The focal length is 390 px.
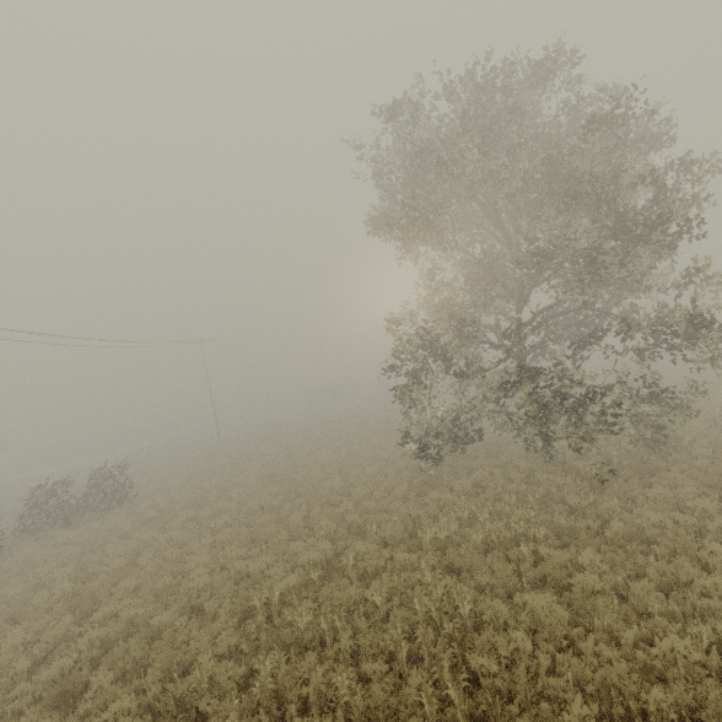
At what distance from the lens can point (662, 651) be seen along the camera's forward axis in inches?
222

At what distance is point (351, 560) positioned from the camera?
10.3 m

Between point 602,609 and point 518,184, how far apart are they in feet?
34.7

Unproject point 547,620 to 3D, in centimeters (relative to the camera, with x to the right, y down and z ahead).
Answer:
(322, 450, 663)

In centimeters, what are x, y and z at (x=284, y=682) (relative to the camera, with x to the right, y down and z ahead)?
(-131, 552, 661)

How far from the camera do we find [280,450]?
29950 millimetres

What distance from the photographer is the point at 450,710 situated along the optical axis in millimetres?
5520

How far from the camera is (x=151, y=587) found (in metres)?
11.5

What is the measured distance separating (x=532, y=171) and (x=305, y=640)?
12.5m

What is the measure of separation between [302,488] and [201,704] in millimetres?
11998

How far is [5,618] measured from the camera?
11.5 metres

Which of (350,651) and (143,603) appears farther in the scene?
(143,603)

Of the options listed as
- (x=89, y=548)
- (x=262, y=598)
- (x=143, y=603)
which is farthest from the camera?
(x=89, y=548)

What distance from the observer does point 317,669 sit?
21.2 feet

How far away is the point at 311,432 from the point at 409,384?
24.6 meters

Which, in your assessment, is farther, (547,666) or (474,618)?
(474,618)

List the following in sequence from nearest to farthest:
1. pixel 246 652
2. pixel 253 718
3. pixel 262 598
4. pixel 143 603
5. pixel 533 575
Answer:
1. pixel 253 718
2. pixel 246 652
3. pixel 533 575
4. pixel 262 598
5. pixel 143 603

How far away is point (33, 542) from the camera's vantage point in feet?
61.8

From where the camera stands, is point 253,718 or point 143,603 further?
point 143,603

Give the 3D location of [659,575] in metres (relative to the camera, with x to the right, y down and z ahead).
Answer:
(5.78, 4.15, 7.42)

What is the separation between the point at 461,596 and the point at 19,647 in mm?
10838

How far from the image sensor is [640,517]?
9.91m
